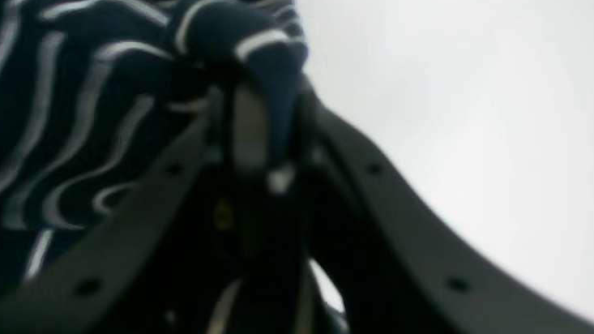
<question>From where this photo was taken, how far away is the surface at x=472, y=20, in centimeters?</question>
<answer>Maybe 27.9 centimeters.</answer>
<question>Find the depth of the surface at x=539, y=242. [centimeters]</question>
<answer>Roughly 28.1 centimeters.</answer>
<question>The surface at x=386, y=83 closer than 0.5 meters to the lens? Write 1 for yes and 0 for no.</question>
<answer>1</answer>
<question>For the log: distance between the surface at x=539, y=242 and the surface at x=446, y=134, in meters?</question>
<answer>Roughly 0.087 meters in a straight line.</answer>
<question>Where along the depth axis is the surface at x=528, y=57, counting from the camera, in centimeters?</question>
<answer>Somewhere near 28.8 centimeters.</answer>
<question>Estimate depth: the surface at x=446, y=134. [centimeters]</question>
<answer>Around 26.9 centimeters.</answer>
